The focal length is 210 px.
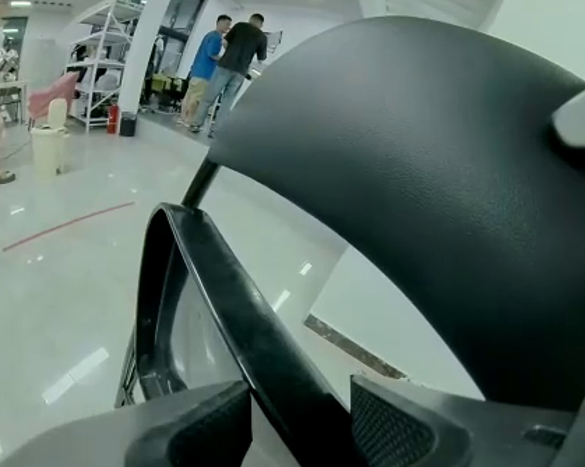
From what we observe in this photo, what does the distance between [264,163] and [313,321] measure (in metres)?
0.989

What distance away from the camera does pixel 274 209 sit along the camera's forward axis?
215.3 cm

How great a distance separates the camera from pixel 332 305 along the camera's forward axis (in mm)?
971

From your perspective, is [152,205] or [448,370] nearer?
[448,370]

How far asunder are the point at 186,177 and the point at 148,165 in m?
0.465

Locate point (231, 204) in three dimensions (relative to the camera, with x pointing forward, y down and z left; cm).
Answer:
(195.0, -27.9, 56.2)

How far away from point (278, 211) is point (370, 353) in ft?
5.124

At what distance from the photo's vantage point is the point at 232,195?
6.988 ft

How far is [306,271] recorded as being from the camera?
1.511 meters

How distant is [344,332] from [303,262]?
0.703 meters

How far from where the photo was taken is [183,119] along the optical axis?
9.387 ft

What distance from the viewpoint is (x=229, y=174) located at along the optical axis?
2269mm

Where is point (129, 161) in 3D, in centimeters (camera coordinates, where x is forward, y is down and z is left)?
(197.1, -84.2, 172.1)

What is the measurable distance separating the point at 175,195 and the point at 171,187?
6.82 inches

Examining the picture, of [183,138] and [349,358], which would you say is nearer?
[349,358]

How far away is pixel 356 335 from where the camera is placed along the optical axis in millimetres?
958

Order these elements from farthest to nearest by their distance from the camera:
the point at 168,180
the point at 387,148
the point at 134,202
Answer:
the point at 168,180 → the point at 134,202 → the point at 387,148

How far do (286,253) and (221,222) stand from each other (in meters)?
0.561

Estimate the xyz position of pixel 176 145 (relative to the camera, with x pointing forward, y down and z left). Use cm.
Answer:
(247.3, -114.1, 142.7)

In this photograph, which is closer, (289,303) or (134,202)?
(289,303)

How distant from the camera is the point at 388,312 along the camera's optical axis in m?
0.862

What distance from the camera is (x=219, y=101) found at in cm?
264.9

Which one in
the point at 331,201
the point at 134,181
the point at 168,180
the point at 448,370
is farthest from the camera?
the point at 168,180
